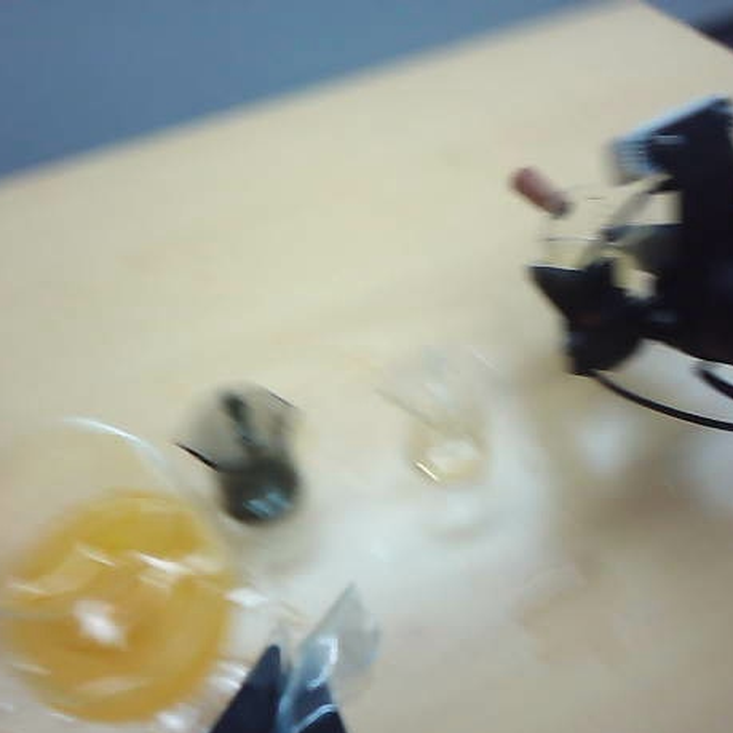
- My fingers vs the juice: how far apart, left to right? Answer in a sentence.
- The side-to-side move that centers the gripper on the juice is 6.8 cm left.
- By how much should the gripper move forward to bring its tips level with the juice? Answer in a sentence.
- The approach depth from the fingertips to the juice is about 10.1 cm.
